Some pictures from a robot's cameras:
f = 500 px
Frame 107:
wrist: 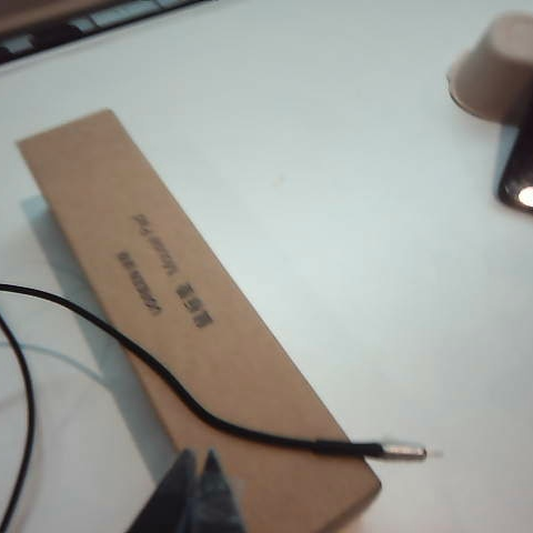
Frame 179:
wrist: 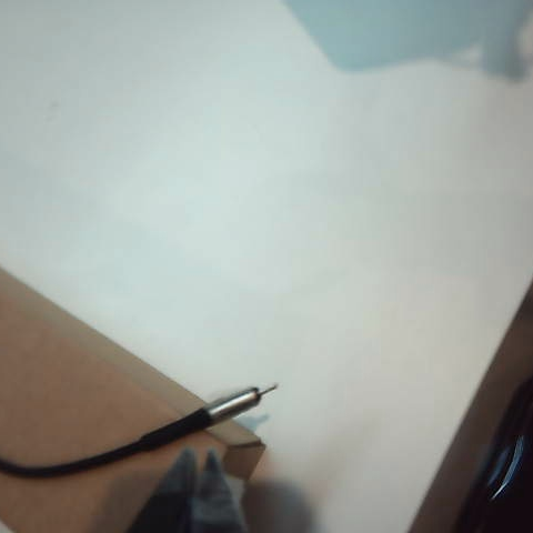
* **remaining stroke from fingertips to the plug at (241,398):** 6.5 centimeters
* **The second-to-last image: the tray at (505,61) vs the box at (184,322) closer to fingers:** The box
